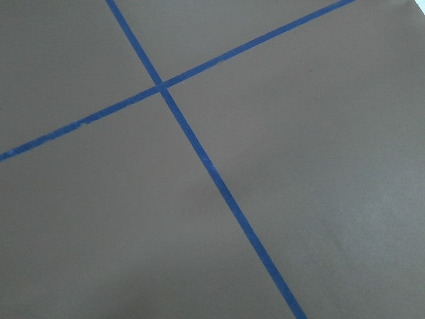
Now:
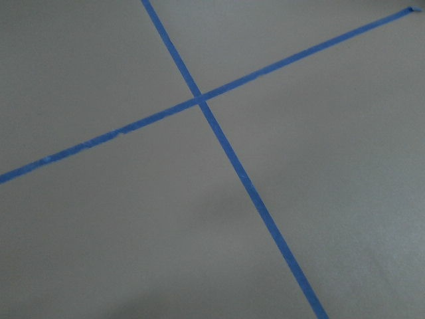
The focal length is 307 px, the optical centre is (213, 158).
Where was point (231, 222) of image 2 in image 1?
[195, 203]
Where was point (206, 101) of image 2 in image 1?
[168, 89]
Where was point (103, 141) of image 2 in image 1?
[67, 132]
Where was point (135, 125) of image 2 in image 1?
[98, 115]
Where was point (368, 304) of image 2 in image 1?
[324, 272]
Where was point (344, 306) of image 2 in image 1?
[302, 275]
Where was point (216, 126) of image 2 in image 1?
[178, 112]
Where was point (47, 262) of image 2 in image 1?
[16, 252]
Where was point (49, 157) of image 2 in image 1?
[13, 150]
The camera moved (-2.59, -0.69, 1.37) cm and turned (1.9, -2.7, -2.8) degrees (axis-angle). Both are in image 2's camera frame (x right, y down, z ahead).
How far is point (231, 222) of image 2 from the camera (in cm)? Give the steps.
Match in image 1: (195, 203)
Lens distortion: small
With the camera's turn undone = (195, 203) rotated by (-1.9, 2.7, 2.8) degrees = (207, 213)
Shift in x = 207 - 231 = -24 px
Pixels from centre = 207 - 213 = -6 px
Depth = (focal length * move right - pixels from centre * move ahead) / shift = (307 * (-2.59) - (-6) * 1.37) / (-24) = (-795.13 - (-8.22)) / (-24) = -786.91 / (-24) = 32.8 cm
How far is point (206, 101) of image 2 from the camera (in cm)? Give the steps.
Match in image 1: (168, 89)
Lens distortion: small
With the camera's turn undone = (168, 89) rotated by (-1.9, 2.7, 2.8) degrees = (186, 98)
Shift in x = 186 - 206 = -20 px
Pixels from centre = 186 - 213 = -27 px
Depth = (focal length * move right - pixels from centre * move ahead) / shift = (307 * (-2.59) - (-27) * 1.37) / (-20) = (-795.13 - (-36.99)) / (-20) = -758.14 / (-20) = 37.9 cm
